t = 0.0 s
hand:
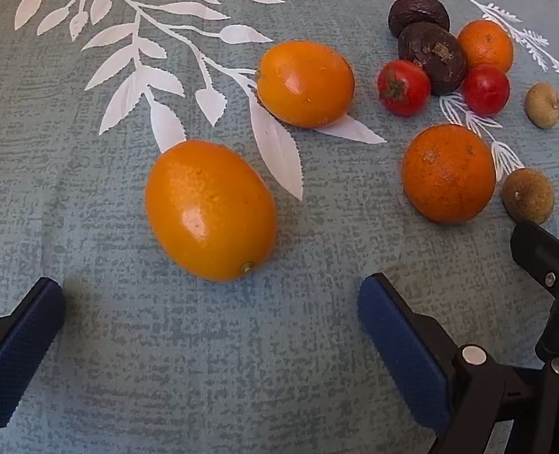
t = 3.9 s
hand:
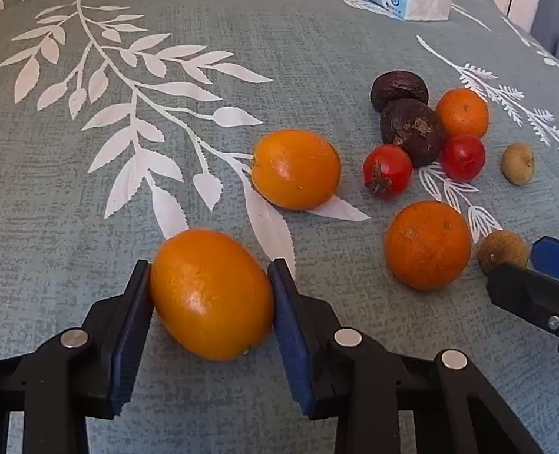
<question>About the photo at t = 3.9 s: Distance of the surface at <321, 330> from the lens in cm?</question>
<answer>9.0</answer>
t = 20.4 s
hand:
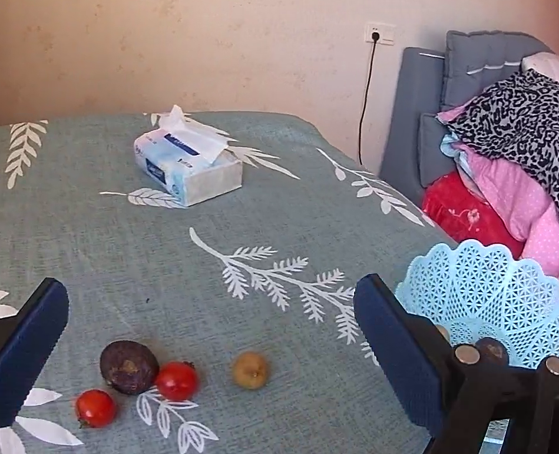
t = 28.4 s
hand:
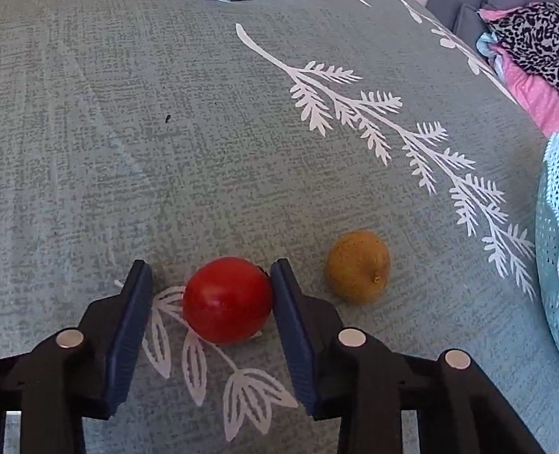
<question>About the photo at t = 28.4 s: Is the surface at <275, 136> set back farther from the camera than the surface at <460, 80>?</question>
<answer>no</answer>
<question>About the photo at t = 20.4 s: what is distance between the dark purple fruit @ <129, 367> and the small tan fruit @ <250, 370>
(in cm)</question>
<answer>8.6</answer>
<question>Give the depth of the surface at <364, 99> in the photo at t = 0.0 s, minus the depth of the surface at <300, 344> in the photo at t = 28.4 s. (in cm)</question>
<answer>8.3</answer>
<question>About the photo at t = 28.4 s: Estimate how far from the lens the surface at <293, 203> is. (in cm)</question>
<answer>16.5</answer>
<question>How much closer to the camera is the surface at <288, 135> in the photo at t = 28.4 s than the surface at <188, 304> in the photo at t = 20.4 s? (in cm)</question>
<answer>12.4</answer>
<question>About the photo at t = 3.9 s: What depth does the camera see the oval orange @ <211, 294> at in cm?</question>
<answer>10.3</answer>
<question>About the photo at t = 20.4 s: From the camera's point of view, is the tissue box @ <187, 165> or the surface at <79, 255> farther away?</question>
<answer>tissue box @ <187, 165></answer>
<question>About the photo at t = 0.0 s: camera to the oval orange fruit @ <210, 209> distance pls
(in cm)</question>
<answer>9.4</answer>
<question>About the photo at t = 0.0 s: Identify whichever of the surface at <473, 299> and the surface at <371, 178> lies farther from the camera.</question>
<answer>surface at <371, 178></answer>
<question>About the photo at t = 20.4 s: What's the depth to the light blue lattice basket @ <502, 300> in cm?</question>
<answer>33.5</answer>
